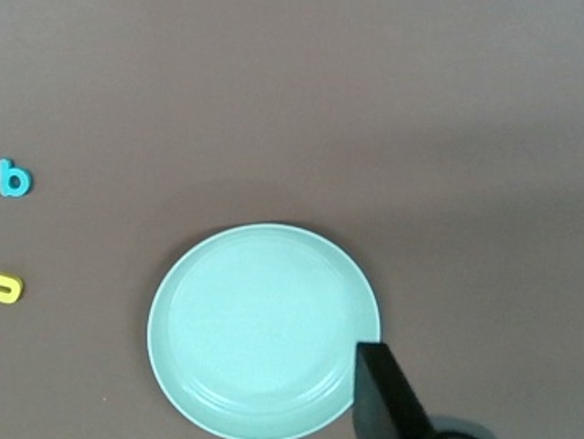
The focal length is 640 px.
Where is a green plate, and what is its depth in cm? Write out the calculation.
Pixel: (265, 331)
Edge pixels: (214, 432), (307, 232)
Size in pixels = √((307 - 214)² + (432 - 232)²) = 221 px
Actual size ≈ 19.8 cm
Depth = focal length · actual size / size in pixels = 640 · 19.8 / 221 = 57.3 cm
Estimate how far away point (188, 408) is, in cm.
55.8
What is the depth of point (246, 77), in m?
0.533
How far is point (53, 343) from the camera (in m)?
0.563
